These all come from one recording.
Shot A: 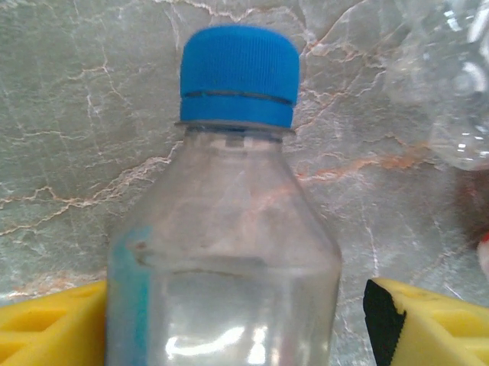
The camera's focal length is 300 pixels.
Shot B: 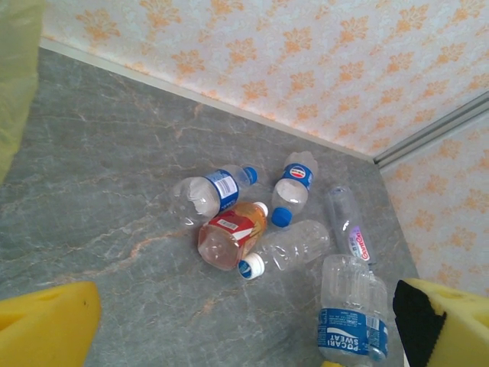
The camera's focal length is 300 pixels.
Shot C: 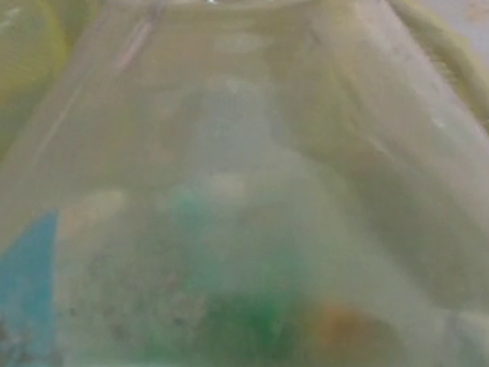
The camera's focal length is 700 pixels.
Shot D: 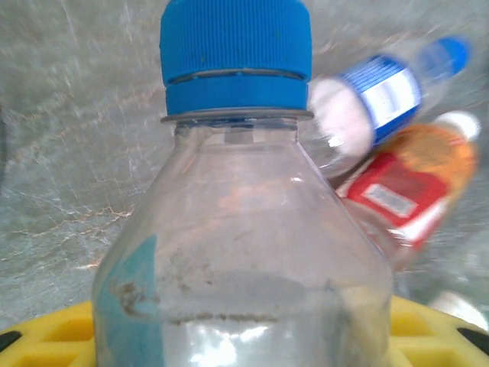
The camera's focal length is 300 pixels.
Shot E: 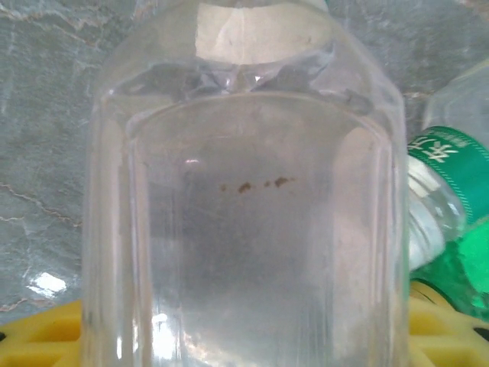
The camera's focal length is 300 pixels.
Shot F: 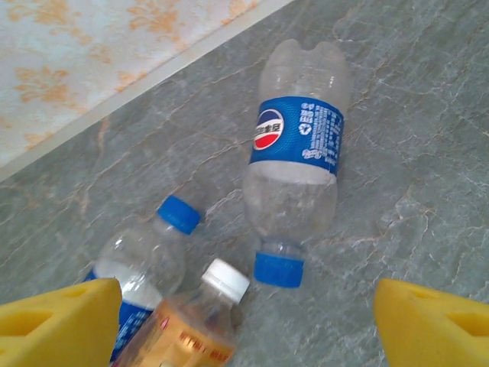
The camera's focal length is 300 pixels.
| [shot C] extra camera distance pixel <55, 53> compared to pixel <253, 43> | 25.5 cm |
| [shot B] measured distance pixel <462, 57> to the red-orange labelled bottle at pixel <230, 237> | 58.7 cm |
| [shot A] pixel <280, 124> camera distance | 8.1 cm |
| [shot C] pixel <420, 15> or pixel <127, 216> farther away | pixel <420, 15> |
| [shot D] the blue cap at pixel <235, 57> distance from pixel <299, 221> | 3.7 cm |
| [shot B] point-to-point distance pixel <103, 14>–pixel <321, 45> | 34.9 cm |
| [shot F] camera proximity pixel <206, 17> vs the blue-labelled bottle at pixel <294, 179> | the blue-labelled bottle at pixel <294, 179> |
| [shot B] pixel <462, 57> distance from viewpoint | 58.1 cm |
